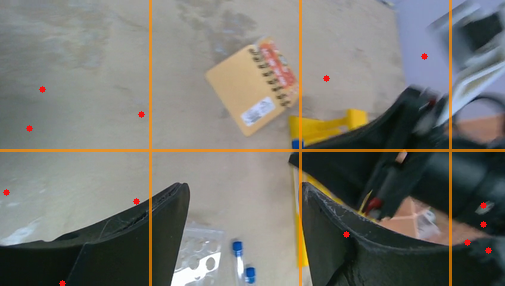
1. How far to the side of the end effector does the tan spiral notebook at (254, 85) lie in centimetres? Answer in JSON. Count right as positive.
{"right_cm": 0.5}
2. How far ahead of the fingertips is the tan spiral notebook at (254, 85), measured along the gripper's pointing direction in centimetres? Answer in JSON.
{"value_cm": 22.3}
